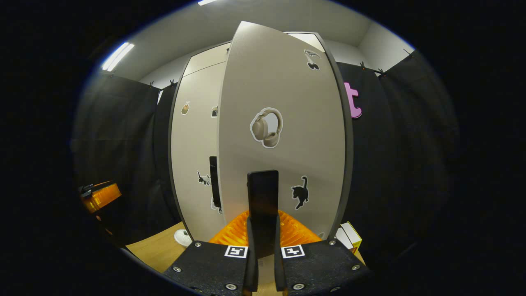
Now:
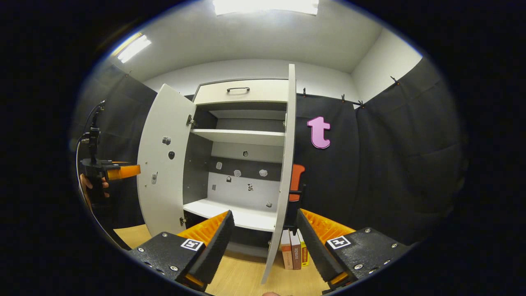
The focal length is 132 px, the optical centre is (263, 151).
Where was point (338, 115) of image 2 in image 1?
[362, 82]
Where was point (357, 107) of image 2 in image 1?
[379, 75]
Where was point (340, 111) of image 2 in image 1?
[363, 78]
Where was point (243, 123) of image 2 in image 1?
hidden
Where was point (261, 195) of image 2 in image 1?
hidden
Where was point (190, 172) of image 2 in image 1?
hidden
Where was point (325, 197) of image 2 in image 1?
[362, 177]
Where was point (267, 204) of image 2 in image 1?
hidden
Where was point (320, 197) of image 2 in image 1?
[357, 178]
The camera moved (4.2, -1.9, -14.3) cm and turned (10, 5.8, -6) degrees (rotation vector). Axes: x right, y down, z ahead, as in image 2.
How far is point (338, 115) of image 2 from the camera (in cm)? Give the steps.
Match in image 1: (362, 82)
Lens distortion: too large to triangulate
Estimated depth ≈ 69.5 cm
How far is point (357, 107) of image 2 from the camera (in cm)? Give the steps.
Match in image 1: (379, 75)
Lens distortion: too large to triangulate
Estimated depth ≈ 70.8 cm
